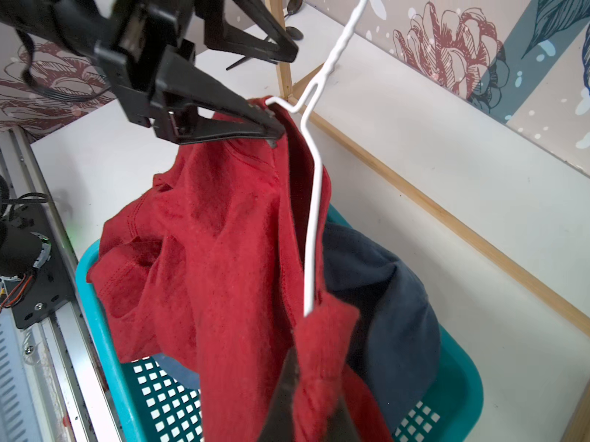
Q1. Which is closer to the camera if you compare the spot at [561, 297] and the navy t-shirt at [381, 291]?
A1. The navy t-shirt at [381, 291].

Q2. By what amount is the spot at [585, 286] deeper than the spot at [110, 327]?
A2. 8.9 cm.

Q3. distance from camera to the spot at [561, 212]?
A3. 37.0 cm.

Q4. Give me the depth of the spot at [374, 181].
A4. 41.5 cm.

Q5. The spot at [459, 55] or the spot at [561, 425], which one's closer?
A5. The spot at [561, 425].

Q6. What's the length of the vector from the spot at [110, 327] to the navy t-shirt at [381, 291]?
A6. 25.6 cm.

